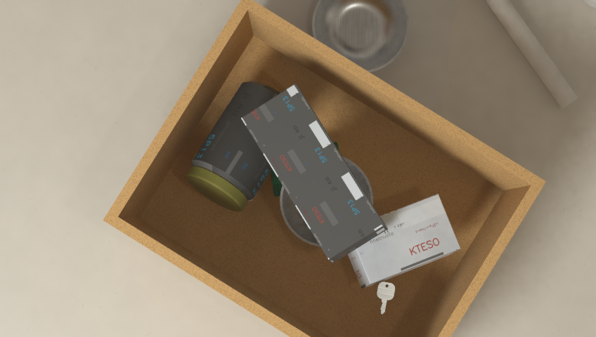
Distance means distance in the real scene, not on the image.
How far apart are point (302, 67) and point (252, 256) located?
0.249 m

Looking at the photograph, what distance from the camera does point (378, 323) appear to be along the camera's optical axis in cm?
183.9

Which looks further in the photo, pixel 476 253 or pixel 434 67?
pixel 434 67

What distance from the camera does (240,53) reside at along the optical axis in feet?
6.010

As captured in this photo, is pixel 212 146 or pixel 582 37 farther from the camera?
pixel 582 37

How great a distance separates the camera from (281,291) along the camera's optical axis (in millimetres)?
1841

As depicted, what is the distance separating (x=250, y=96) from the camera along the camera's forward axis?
1756mm

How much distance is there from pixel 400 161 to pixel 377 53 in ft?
0.459

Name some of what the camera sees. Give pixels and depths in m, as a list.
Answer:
- key (385, 293): 1.838 m
- bowl (363, 29): 1.854 m

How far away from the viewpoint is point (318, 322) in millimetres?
1839

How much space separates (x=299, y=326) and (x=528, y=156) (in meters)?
0.389

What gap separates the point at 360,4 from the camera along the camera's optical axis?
6.088ft

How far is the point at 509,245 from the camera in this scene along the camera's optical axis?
184.7 cm

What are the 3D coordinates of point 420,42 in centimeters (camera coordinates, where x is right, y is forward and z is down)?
(15.7, 185.7, -16.2)

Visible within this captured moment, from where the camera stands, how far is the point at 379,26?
6.084ft

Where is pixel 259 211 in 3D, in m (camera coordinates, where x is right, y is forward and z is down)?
(-0.049, 1.845, 0.055)

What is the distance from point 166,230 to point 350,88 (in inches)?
11.75
